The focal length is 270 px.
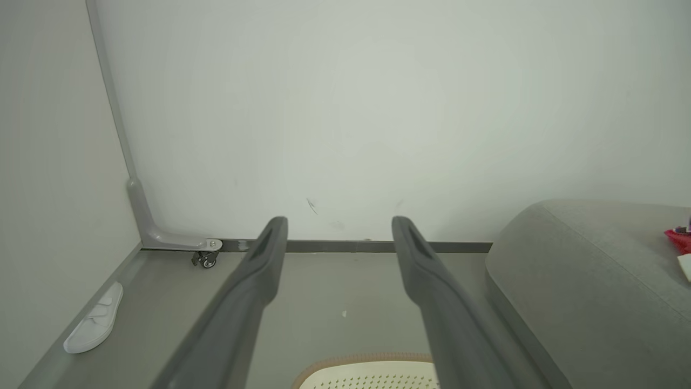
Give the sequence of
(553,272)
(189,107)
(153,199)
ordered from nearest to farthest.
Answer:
(553,272), (189,107), (153,199)

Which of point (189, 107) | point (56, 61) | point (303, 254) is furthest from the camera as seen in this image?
point (303, 254)

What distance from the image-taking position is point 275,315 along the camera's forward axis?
60.0cm

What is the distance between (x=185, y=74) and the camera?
0.533m

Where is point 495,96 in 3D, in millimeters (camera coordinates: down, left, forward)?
(-216, -362, 629)

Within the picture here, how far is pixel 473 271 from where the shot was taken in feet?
2.626

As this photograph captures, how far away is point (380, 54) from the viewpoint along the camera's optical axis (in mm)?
557

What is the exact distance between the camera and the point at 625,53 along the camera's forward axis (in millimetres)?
599

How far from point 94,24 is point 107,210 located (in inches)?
14.08

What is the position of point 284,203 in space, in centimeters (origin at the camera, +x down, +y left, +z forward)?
(4.6, 16.3, 71.0)

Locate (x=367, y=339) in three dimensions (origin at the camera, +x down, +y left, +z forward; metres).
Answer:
(0.337, -0.050, 0.575)

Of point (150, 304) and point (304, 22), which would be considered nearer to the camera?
point (304, 22)

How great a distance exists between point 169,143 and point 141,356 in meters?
0.443

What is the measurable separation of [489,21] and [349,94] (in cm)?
33.2

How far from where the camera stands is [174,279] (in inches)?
25.63

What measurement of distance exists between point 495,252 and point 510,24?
523mm

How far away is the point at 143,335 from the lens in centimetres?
52.0

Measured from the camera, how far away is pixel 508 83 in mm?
615

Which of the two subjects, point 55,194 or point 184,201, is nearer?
point 55,194

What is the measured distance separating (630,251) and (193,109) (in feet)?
2.820

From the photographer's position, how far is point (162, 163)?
615 millimetres

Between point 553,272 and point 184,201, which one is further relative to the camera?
point 184,201
